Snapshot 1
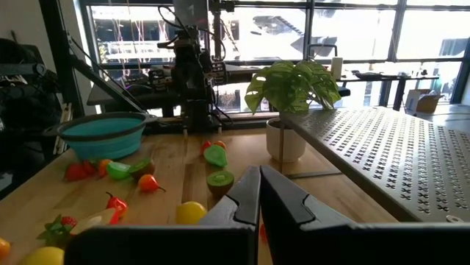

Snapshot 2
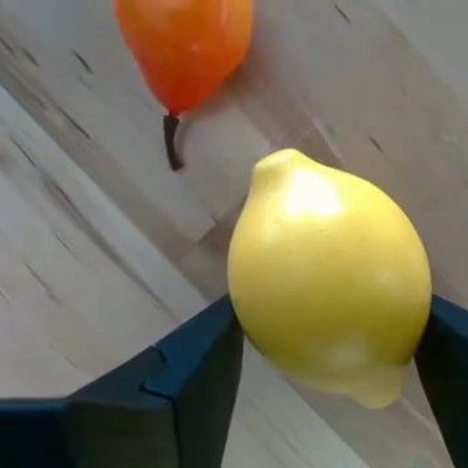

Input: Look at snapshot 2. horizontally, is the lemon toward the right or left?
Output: right
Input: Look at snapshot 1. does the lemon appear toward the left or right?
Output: left
